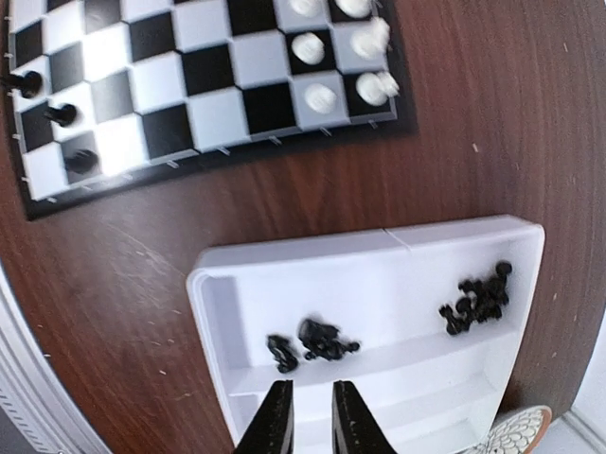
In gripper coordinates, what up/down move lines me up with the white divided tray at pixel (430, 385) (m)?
0.176 m down
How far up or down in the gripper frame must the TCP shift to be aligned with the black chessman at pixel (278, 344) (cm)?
8.9 cm down
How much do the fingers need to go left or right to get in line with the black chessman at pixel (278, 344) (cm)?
2.4 cm to the left
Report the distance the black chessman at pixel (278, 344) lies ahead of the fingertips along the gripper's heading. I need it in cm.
11.3 cm
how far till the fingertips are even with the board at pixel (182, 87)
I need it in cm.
12.6 cm
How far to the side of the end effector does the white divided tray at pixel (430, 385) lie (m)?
0.123 m to the right
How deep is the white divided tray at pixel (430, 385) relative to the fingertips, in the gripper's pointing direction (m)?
0.132 m
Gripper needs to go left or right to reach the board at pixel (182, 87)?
left
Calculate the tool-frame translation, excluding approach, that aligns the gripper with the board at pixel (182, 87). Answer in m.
0.077 m to the left, 0.094 m up
